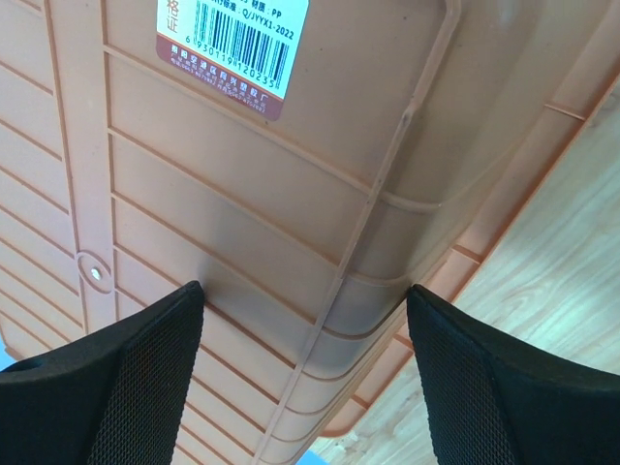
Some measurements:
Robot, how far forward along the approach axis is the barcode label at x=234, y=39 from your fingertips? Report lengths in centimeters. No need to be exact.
~2cm.

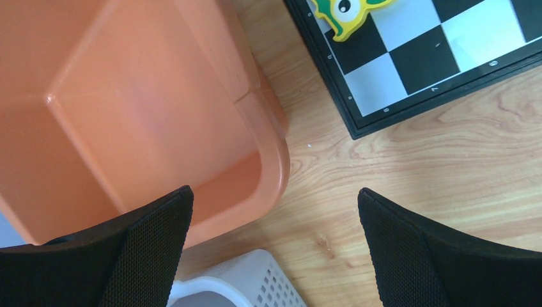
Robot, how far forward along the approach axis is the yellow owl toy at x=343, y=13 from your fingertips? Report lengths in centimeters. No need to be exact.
~11cm.

